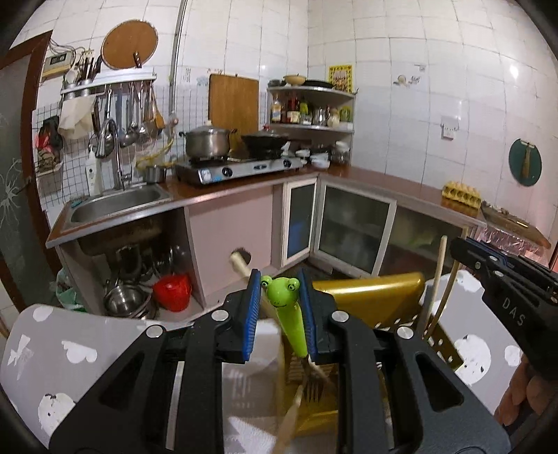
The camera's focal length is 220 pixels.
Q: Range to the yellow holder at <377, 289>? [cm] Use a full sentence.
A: The estimated depth of the yellow holder at <377, 289> from the camera is 15.0 centimeters.
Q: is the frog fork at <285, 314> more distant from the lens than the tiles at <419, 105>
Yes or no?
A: no
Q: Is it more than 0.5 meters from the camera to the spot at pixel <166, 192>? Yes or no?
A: yes
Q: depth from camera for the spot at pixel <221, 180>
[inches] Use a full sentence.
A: Seen from the camera, the spot at pixel <221, 180> lies at a depth of 38.1 inches.
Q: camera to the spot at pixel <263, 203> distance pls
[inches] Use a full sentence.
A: From the lens, the spot at pixel <263, 203> is about 47.9 inches away.
